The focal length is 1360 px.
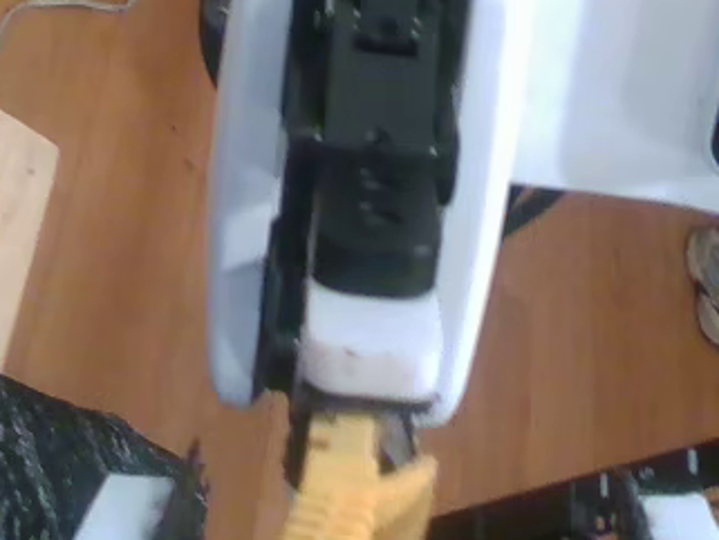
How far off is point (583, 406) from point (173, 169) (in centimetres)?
90.3

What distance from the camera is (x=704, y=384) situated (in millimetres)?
2828

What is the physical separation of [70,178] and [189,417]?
358mm

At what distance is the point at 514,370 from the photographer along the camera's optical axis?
7.596 ft

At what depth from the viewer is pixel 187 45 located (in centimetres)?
208.2

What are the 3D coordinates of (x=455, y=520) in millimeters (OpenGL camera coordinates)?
(44, -114, -628)

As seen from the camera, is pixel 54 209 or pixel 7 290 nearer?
pixel 7 290

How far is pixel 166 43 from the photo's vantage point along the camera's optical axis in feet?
6.736

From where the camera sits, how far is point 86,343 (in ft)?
5.806

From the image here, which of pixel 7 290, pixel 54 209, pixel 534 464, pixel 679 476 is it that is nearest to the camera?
pixel 679 476

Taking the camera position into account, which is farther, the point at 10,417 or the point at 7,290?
the point at 7,290

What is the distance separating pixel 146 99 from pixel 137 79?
0.103 feet

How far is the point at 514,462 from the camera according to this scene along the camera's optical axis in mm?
2234

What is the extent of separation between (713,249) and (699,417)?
15.58 inches

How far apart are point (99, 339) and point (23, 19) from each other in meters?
0.447

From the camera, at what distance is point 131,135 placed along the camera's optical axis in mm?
1941

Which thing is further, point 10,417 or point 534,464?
point 534,464

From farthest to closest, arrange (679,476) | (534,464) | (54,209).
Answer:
(534,464)
(54,209)
(679,476)

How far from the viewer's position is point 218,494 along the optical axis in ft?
6.073

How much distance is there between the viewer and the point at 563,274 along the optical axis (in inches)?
99.65

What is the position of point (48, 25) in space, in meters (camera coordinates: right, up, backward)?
(-0.426, 0.335, -1.878)

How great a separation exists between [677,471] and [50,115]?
1.400 m

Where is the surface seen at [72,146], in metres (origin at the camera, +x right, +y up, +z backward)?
(-0.386, 0.166, -1.851)
